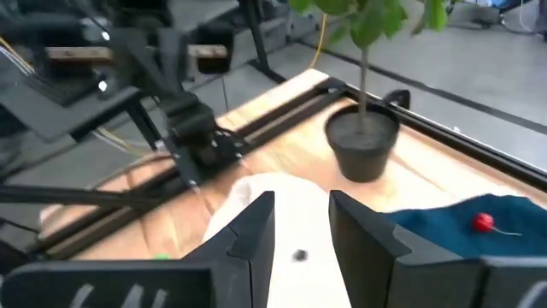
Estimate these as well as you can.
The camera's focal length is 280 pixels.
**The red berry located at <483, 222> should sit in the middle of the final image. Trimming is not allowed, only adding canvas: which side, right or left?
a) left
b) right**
b

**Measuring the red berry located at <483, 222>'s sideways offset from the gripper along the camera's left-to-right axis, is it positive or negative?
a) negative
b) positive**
b

